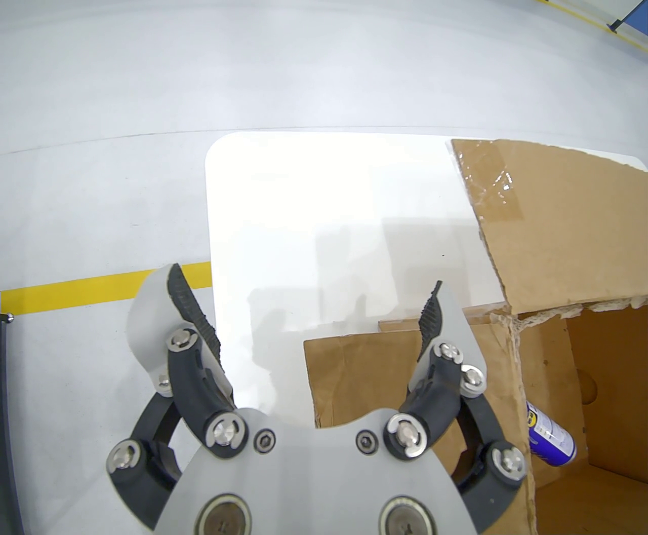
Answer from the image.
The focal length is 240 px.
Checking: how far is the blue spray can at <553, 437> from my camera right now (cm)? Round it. About 24cm.
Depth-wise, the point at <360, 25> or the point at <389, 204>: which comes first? The point at <389, 204>.
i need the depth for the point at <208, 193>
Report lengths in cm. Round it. About 27cm.
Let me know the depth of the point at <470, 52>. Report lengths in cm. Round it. About 146cm.
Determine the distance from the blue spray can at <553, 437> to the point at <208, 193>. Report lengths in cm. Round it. About 47cm.
